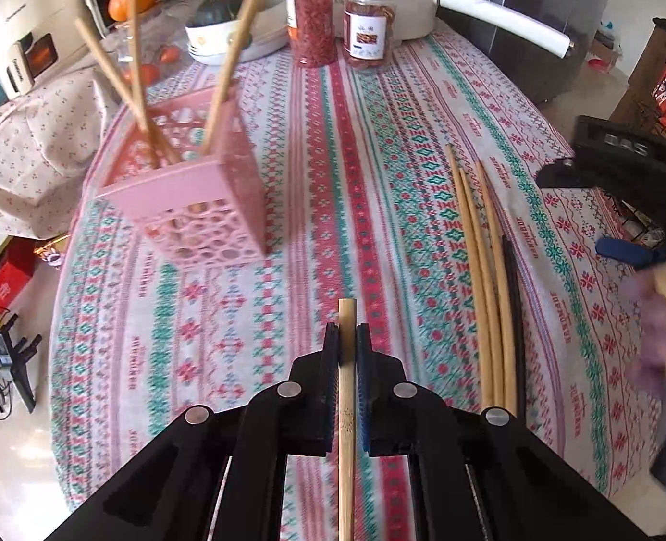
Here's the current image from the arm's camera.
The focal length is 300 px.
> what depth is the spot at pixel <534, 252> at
around 195 millimeters
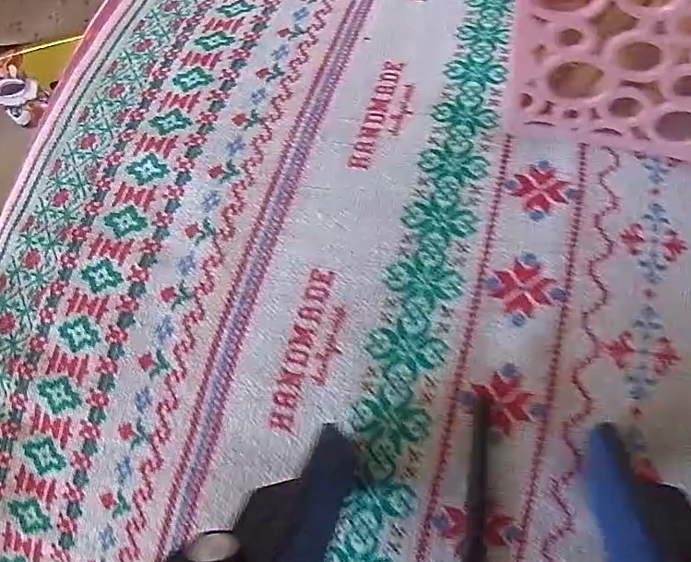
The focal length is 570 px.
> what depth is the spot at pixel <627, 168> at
around 140 millimeters
